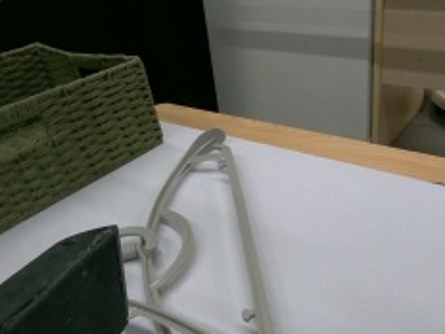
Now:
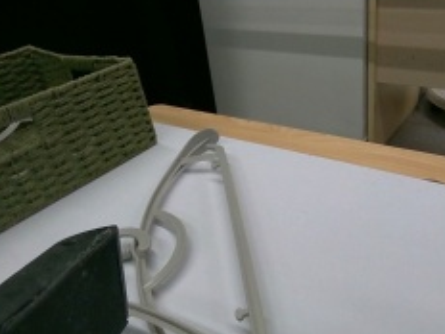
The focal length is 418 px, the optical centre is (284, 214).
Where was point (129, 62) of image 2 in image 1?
[137, 60]
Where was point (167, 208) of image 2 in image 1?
[174, 207]
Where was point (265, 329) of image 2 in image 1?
[272, 330]
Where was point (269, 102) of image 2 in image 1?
[273, 102]
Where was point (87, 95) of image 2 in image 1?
[95, 93]
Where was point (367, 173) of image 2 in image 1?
[374, 175]
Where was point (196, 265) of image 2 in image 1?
[203, 265]
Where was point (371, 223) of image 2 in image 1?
[378, 225]
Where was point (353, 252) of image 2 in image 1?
[360, 254]
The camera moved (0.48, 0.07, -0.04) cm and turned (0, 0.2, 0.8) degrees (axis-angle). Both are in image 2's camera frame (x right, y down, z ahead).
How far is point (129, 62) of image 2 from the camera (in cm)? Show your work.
Match in image 1: (137, 60)
Lens distortion: small
Without the rotation = (137, 60) rotated by (0, -0.2, -0.8) degrees = (133, 62)
Shift in x = 133 - 129 = 4 px, too small to triangulate
Depth ≈ 52.0 cm
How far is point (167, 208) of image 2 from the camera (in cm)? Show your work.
Match in image 1: (174, 207)
Lens distortion: small
Without the rotation = (174, 207) rotated by (0, -0.2, -0.8) degrees = (172, 209)
Shift in x = 172 - 167 = 5 px, too small to triangulate
Depth ≈ 45.2 cm
